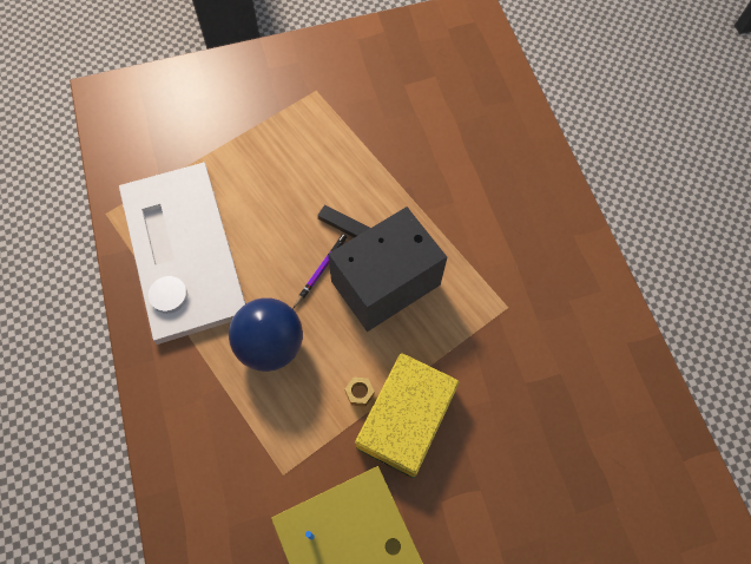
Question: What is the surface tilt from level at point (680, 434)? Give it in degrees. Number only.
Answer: 0

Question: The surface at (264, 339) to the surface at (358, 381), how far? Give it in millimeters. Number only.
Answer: 108

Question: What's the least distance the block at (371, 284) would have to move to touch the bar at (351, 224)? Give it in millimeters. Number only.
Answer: 7

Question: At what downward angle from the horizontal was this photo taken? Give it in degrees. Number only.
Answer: 67

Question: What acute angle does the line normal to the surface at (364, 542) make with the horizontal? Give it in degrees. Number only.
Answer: 90

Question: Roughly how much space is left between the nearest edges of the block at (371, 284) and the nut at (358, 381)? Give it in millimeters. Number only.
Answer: 53

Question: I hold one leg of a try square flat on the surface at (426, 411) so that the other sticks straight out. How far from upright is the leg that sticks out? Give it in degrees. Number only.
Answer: 0

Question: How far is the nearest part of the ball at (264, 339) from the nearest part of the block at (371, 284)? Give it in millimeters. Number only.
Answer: 55

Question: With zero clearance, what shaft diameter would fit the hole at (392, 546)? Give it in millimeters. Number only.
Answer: 14

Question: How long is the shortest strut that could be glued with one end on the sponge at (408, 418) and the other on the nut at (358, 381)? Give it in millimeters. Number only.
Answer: 7

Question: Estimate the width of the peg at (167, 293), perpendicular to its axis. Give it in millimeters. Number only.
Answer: 39

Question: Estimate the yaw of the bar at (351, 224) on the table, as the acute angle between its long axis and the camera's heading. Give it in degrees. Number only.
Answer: 62

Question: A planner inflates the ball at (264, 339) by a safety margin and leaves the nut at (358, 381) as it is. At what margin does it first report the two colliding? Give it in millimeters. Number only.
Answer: 59

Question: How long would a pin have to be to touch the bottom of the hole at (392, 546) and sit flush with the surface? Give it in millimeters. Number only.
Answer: 10

